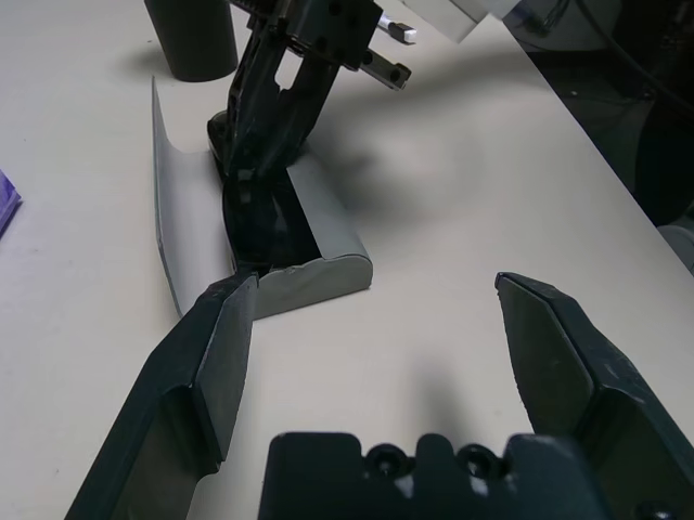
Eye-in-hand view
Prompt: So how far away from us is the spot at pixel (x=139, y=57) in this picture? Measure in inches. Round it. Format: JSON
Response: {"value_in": 16}

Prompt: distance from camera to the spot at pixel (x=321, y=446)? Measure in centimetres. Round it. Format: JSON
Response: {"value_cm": 6}

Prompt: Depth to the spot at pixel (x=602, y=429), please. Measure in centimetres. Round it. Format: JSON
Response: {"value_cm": 8}

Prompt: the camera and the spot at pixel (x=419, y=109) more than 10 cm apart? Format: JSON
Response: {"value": true}

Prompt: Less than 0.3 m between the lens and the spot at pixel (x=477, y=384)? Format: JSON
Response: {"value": true}

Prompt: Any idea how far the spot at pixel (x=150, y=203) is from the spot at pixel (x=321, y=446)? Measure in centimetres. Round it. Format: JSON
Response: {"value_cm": 23}

